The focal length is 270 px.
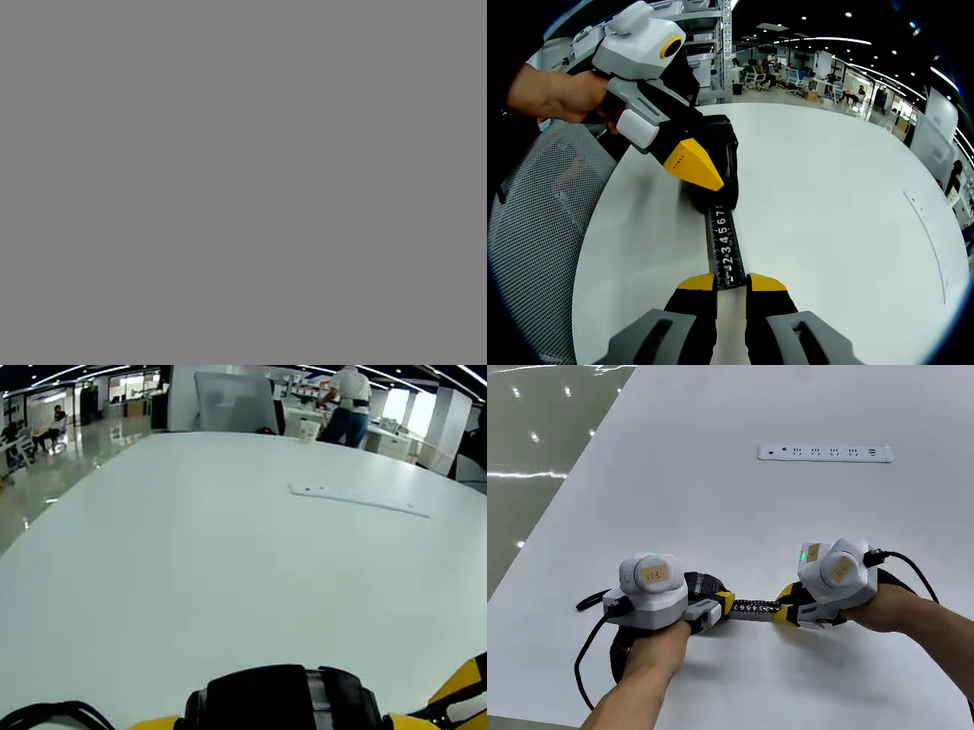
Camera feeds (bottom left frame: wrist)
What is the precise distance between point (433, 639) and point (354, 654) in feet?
0.315

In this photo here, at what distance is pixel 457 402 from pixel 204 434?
20.217 feet

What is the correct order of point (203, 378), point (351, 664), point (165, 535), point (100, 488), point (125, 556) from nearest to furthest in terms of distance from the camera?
point (351, 664) < point (125, 556) < point (165, 535) < point (100, 488) < point (203, 378)

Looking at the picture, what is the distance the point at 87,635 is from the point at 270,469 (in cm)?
50.1

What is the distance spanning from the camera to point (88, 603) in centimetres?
23.3

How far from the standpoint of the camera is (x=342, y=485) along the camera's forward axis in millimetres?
542

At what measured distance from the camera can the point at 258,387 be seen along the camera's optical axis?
112.6 cm

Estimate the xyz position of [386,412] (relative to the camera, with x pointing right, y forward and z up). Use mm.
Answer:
(3423, 5567, 3755)

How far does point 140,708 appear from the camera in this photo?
0.482 feet

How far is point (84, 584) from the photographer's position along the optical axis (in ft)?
0.840

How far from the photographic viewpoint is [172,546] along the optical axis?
1.018ft

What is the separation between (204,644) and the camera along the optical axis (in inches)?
7.79

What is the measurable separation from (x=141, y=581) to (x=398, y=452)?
4039 millimetres

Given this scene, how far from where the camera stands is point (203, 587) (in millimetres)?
253

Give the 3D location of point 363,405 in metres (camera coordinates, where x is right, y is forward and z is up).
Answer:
(1.140, 2.291, 1.551)

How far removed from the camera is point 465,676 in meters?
0.117

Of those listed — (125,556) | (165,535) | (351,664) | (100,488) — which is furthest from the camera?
(100,488)

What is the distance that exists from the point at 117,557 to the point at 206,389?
96.5 centimetres

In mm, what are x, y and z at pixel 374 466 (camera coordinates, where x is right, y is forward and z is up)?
(420, 784, 287)

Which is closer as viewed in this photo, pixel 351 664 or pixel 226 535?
pixel 351 664

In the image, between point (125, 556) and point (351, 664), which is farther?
point (125, 556)

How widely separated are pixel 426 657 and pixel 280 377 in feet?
21.965
